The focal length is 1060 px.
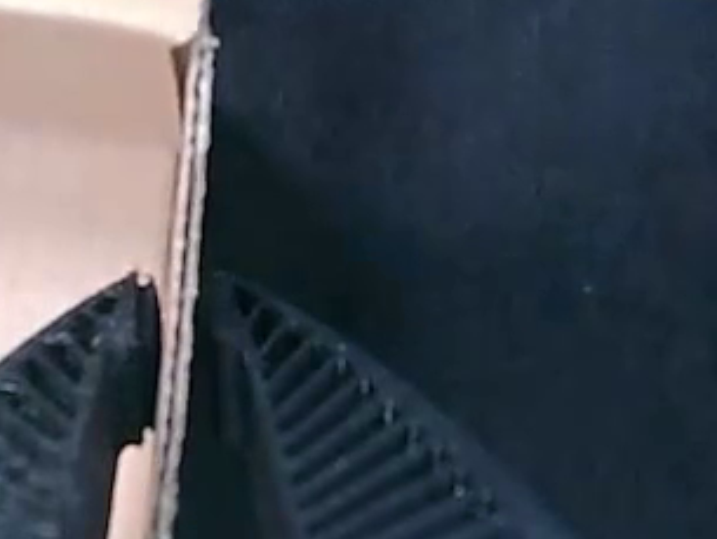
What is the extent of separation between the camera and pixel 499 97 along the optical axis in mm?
158

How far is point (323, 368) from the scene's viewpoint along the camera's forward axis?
0.378ft

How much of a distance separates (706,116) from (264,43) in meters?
0.066

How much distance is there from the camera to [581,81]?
160 mm

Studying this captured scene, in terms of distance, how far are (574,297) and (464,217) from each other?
1.9cm

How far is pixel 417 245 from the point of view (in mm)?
156

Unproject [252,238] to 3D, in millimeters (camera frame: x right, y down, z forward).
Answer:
(-15, -4, 154)

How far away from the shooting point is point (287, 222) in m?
0.154

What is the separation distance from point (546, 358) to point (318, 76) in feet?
0.172

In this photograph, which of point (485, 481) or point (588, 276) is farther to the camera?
point (588, 276)

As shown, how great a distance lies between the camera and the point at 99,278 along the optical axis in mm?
149

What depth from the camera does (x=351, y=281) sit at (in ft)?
0.508

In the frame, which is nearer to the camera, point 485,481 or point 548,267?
point 485,481

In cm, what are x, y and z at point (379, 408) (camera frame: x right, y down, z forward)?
(0.2, 1.4, 10.9)

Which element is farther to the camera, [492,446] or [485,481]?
[492,446]

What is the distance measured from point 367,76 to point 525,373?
0.159ft

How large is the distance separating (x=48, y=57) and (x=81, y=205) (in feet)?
0.112

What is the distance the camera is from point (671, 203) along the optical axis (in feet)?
0.525

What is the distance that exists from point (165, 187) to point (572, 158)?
2.34 inches

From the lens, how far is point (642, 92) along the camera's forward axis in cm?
16.0

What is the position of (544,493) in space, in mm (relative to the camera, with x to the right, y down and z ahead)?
(26, 31, 157)
